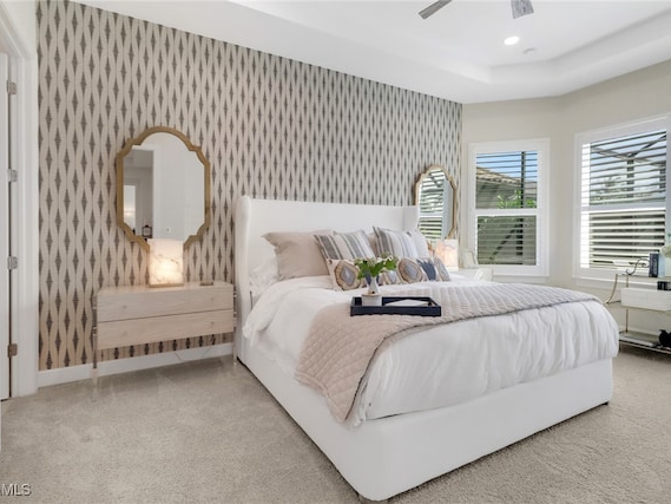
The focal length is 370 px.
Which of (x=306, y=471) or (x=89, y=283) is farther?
(x=89, y=283)

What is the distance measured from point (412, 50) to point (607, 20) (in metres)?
1.64

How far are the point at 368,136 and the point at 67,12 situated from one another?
269 cm

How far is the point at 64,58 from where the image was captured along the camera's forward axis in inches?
102

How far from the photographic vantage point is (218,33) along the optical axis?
3.03 m

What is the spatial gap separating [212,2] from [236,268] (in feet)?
6.51

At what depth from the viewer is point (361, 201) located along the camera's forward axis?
397 cm

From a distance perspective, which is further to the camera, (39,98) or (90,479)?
(39,98)

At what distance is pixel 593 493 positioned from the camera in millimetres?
1540

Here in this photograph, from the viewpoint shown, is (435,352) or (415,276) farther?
(415,276)

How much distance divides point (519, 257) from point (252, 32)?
3814 millimetres

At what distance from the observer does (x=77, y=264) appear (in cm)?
266

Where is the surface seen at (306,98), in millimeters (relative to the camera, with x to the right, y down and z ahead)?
(-290, -1485, 3588)

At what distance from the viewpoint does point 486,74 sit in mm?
4036

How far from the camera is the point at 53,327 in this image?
8.47ft

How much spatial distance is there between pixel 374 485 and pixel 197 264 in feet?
7.48

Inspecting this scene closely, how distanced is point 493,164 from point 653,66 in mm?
1654

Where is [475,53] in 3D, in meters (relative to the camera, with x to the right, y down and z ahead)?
(1.41, -1.99, 3.77)

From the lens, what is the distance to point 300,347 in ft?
6.31

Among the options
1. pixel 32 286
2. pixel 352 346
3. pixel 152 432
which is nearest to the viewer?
pixel 352 346

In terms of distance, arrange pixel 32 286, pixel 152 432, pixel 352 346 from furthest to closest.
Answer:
pixel 32 286 > pixel 152 432 > pixel 352 346

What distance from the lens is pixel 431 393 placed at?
153 centimetres

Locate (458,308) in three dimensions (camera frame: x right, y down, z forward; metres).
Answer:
(0.60, 0.28, 1.84)
